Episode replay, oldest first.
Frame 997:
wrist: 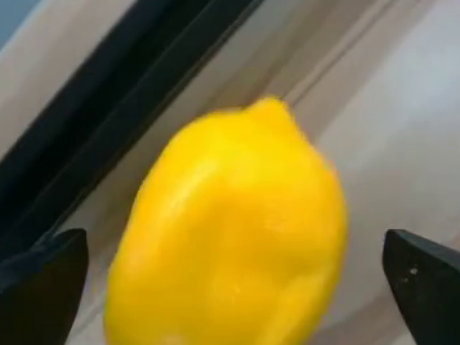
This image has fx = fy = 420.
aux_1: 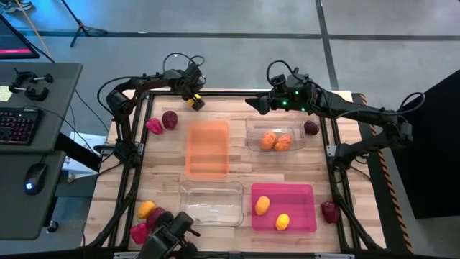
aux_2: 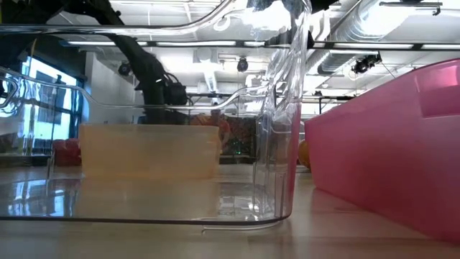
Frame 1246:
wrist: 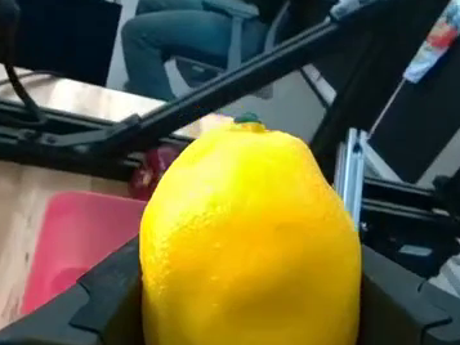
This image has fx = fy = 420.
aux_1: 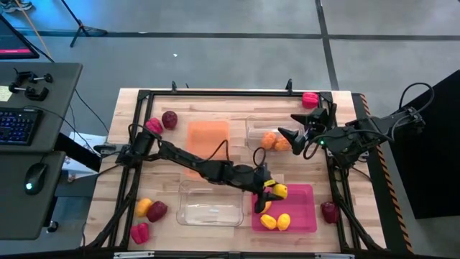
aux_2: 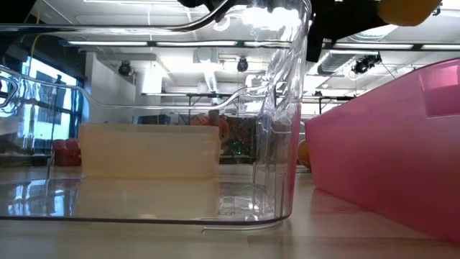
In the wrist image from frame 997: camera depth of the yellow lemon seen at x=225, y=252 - 7.6 centimeters.
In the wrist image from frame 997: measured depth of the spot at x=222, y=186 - 7.5 centimeters.
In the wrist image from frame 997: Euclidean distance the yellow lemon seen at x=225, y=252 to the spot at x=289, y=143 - 2.4 centimeters.
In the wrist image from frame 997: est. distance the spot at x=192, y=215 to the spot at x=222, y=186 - 0.7 centimeters.
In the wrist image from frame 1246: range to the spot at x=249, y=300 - 7.3 centimeters.
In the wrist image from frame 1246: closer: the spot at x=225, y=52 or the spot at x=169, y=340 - The spot at x=169, y=340.
